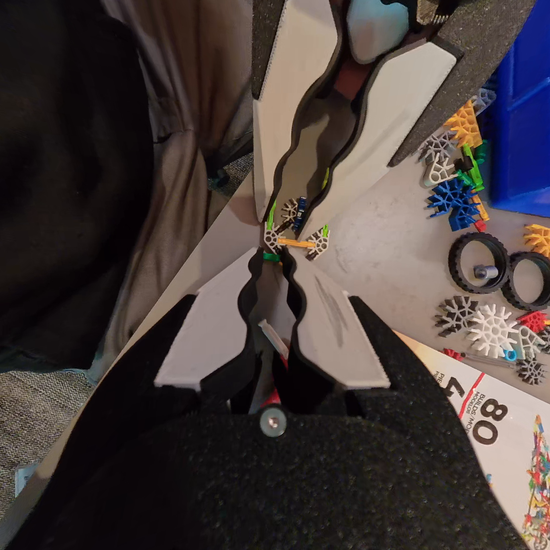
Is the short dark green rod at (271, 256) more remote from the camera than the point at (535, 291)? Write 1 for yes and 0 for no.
0
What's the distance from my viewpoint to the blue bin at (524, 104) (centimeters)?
approximately 14.5 centimeters
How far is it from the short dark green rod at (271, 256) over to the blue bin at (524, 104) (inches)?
approximately 7.3 inches
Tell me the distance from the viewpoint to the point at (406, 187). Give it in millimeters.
approximately 171 millimeters
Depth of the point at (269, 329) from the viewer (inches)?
approximately 5.7 inches
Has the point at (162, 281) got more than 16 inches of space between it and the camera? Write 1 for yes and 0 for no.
0
